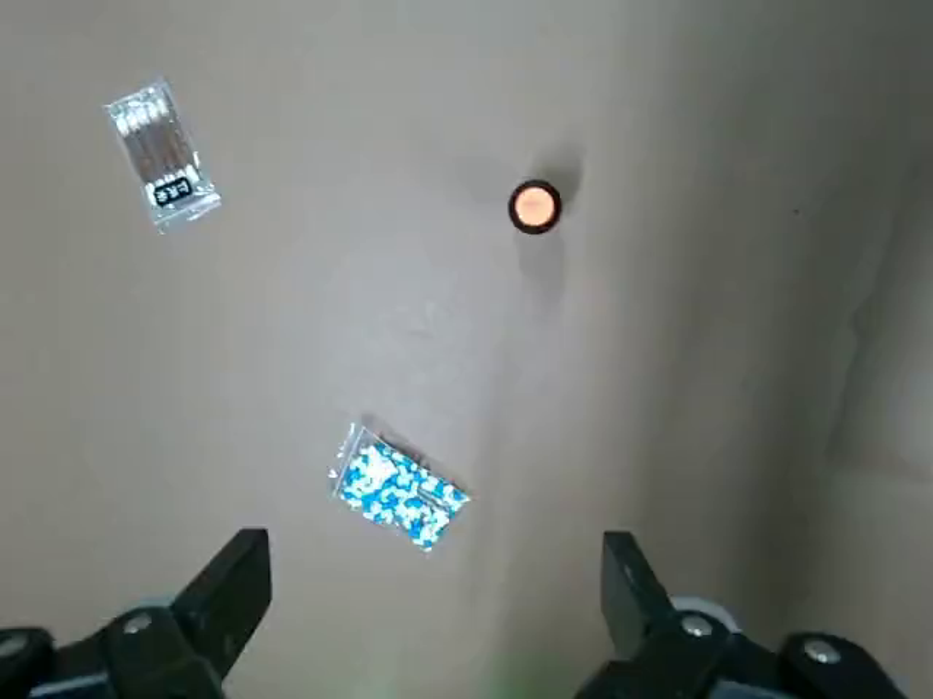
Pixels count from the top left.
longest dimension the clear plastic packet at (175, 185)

approximately 13.2 cm

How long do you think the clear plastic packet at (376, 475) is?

approximately 14.5 cm

